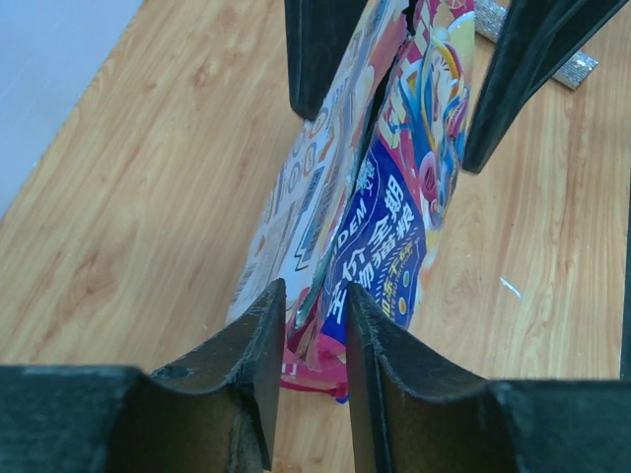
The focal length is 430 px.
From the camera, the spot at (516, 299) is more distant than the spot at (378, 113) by 0.23 metres.
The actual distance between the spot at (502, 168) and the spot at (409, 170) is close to 0.31 metres.
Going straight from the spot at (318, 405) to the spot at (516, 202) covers 0.31 metres.
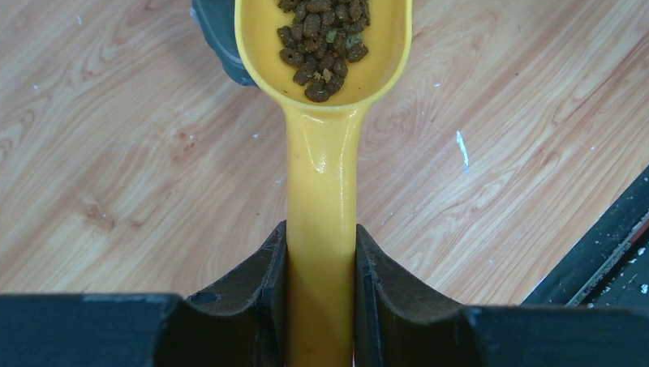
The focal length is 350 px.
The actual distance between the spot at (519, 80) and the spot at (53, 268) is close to 0.40 metres.
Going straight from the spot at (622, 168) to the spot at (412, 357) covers 0.31 metres.
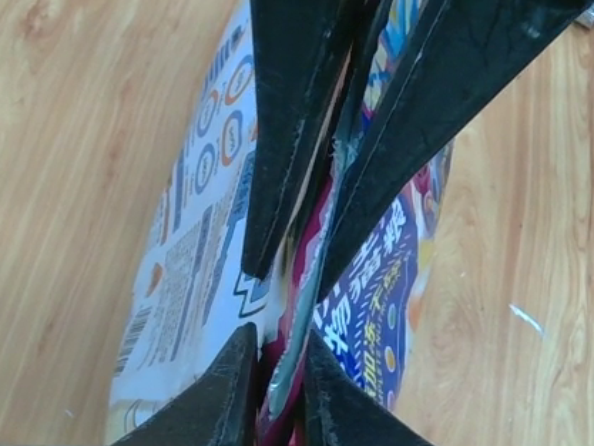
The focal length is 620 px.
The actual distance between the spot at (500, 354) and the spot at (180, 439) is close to 0.39 metres.
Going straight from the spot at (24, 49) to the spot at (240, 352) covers 0.50 metres.
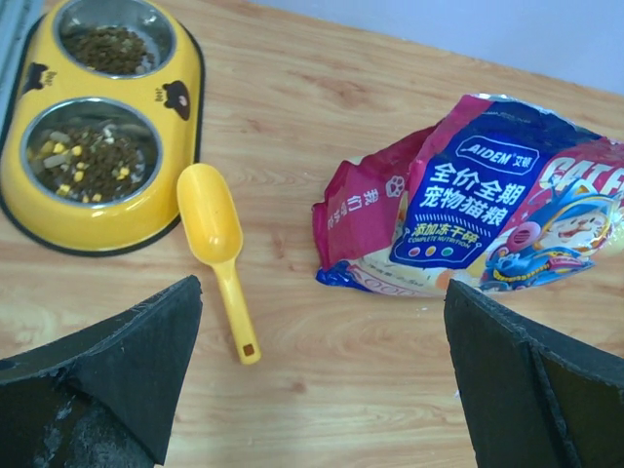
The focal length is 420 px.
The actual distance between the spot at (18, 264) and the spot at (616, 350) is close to 0.81 metres.
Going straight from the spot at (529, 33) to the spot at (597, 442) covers 0.86 metres.
